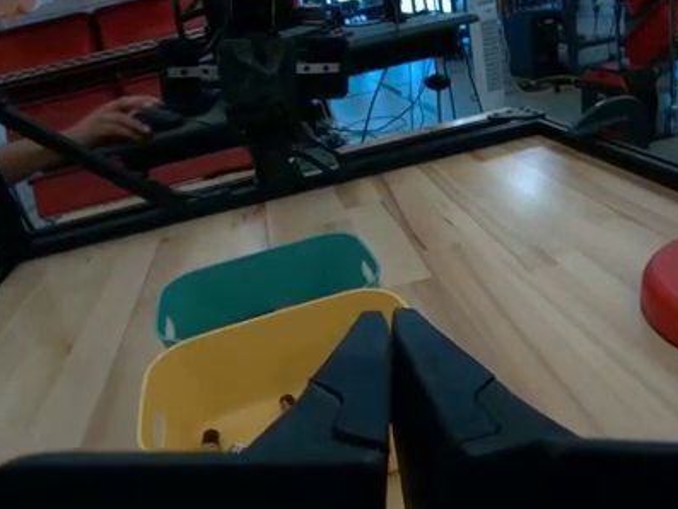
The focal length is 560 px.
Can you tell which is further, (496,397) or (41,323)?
(41,323)

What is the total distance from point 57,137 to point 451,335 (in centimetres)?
55.2

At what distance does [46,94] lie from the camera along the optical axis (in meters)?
2.331

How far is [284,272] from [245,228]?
24.0 cm

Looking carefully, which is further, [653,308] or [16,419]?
[16,419]

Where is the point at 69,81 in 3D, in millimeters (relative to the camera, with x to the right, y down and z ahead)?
(-1166, -748, 2342)

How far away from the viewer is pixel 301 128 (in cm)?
71.9

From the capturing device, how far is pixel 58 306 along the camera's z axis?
569mm

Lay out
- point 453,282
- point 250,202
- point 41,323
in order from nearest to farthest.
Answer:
point 453,282
point 41,323
point 250,202

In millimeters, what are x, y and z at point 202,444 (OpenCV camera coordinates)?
(-81, 112, 329)

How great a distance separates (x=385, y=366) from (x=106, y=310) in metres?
0.515

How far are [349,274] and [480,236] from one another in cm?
15.3

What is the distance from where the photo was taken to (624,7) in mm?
3193

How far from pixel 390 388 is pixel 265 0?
53.2cm

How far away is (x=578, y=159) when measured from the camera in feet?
2.115

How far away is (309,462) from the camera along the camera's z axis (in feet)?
0.119

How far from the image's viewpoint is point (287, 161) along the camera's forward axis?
29.02 inches

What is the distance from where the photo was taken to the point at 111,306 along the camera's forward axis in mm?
544

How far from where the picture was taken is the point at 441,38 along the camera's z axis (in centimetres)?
103.9

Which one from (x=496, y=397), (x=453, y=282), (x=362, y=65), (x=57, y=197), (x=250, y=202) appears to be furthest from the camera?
(x=57, y=197)

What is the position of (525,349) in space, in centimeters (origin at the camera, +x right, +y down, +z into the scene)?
(12.1, 6.1, 36.6)

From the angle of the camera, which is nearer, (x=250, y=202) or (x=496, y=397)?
(x=496, y=397)

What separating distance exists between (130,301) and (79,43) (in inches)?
85.72
